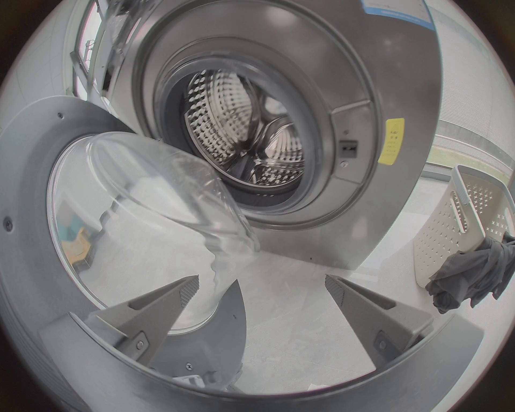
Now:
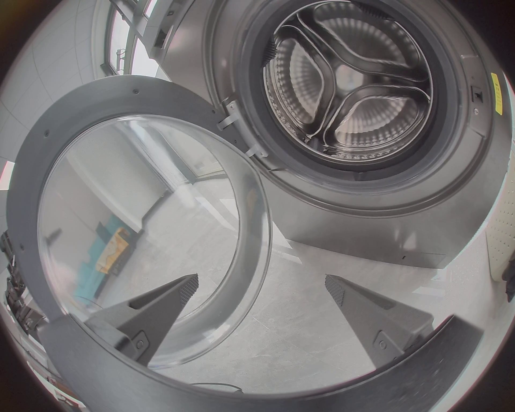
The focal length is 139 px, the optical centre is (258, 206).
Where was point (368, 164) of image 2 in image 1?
[266, 190]
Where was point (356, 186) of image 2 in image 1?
[252, 208]
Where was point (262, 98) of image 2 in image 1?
[184, 142]
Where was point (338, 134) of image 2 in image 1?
[268, 151]
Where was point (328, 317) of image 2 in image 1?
[255, 301]
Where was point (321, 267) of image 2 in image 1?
[252, 261]
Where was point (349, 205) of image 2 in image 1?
[255, 219]
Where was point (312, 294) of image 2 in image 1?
[244, 283]
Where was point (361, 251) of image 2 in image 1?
[279, 250]
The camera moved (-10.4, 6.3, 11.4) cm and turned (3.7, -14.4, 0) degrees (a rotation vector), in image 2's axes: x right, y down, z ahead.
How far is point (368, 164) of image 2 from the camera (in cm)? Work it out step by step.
Same point in image 1: (266, 190)
Lens distortion: too large to triangulate
Estimated depth ≈ 21.8 cm
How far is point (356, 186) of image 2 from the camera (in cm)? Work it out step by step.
Same point in image 1: (252, 208)
Lens distortion: too large to triangulate
Estimated depth ≈ 21.4 cm
